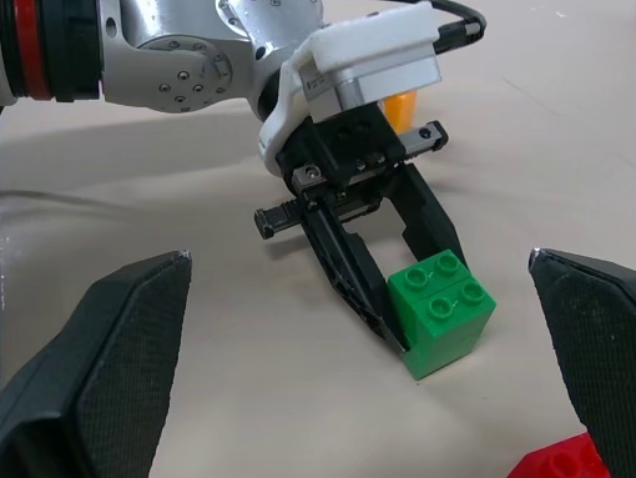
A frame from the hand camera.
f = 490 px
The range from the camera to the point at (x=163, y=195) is 28 cm.
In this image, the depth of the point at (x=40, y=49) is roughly 21 cm.
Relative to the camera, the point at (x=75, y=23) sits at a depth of 21 cm.
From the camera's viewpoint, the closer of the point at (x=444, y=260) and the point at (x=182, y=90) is the point at (x=444, y=260).
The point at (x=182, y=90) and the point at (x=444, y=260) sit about 15 cm from each other.
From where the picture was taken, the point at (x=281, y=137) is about 21 cm away.
